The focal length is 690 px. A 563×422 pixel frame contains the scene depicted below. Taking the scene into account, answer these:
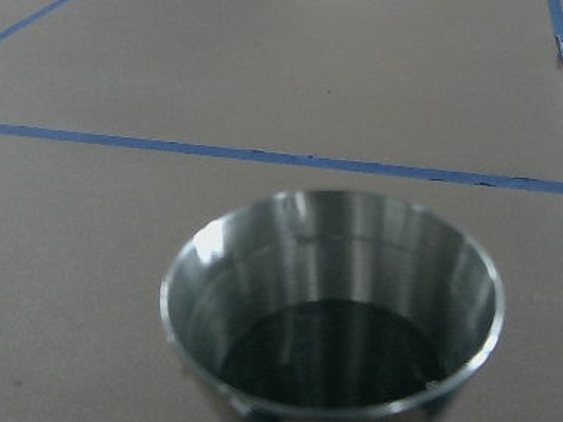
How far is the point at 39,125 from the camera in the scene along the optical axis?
40.1 centimetres

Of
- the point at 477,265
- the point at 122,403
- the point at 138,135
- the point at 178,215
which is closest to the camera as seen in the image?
the point at 477,265

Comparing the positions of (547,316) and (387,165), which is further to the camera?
(387,165)

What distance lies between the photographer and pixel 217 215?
31.9cm

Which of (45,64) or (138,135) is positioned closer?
(138,135)

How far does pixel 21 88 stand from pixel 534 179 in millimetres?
317

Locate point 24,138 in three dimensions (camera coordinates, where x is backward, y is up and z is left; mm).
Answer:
(-389, 40, 141)

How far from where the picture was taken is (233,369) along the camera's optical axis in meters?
0.120

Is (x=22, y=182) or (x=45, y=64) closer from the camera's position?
(x=22, y=182)

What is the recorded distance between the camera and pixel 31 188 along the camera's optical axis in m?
0.345

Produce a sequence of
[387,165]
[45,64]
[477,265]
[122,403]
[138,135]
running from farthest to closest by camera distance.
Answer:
[45,64] > [138,135] > [387,165] > [122,403] > [477,265]

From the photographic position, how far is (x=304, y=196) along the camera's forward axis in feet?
0.384

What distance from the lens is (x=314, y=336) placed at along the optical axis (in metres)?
0.127

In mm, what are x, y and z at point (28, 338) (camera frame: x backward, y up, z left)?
(-262, -46, 91)

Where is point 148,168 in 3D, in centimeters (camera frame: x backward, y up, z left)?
(-35.7, 2.2, 6.7)

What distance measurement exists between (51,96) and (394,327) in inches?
14.15

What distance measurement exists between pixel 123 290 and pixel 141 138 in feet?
0.412

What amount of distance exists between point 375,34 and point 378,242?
403 mm

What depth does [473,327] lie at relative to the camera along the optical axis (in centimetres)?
10.8

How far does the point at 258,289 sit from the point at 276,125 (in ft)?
0.898

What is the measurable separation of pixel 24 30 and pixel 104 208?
10.69 inches

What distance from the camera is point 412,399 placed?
93 millimetres

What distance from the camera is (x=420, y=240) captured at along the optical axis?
114 millimetres
